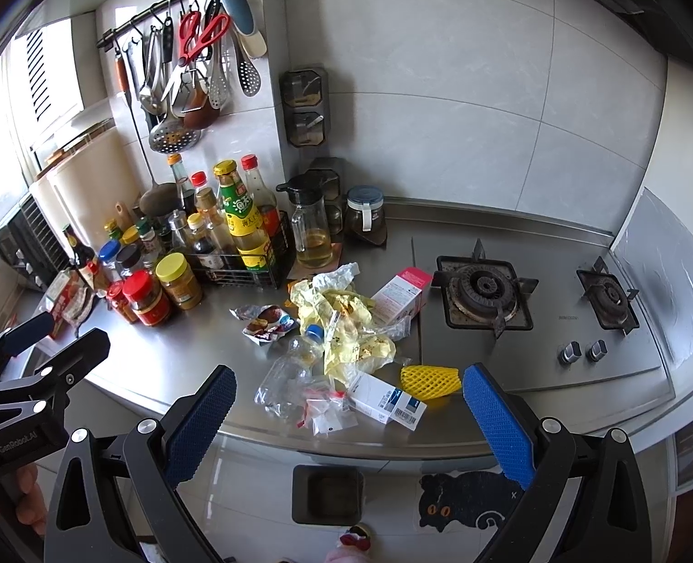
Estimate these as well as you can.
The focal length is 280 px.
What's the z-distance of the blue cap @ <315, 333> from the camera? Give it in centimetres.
about 45.1 centimetres
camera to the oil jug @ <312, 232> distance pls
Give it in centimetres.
about 54.3 centimetres
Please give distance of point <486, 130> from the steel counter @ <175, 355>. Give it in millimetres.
about 843 millimetres
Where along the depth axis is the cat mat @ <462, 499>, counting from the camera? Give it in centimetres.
about 82.3 centimetres
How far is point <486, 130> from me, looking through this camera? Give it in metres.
about 0.537 metres
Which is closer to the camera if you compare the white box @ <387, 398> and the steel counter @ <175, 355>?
the white box
